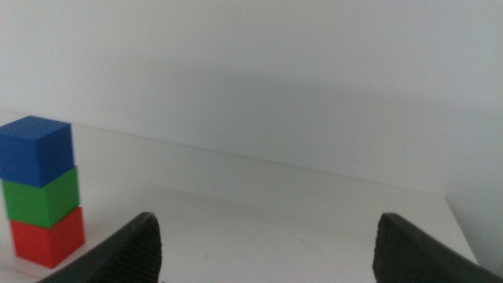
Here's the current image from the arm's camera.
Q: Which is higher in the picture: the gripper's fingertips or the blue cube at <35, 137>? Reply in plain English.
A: In the picture, the blue cube at <35, 137> appears higher than the gripper's fingertips.
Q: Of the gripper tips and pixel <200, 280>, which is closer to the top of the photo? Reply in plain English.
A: The gripper tips are nearer the top of the photo than pixel <200, 280>.
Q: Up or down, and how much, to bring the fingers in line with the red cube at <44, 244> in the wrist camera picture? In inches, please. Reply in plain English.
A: In the gripper frame, the vertical correction needed to align with the red cube at <44, 244> is 6.3 inches down.
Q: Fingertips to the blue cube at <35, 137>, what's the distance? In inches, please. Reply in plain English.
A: Measured at the fingertips, my distance to the blue cube at <35, 137> is 12.2 inches.
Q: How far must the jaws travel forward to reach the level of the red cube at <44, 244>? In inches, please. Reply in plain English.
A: Along where the gripper points, the separation between its tips and the red cube at <44, 244> is 8.4 inches.
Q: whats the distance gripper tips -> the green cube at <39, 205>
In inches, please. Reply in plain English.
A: Distance from the claw tips to the green cube at <39, 205> is estimated at 13.0 inches.
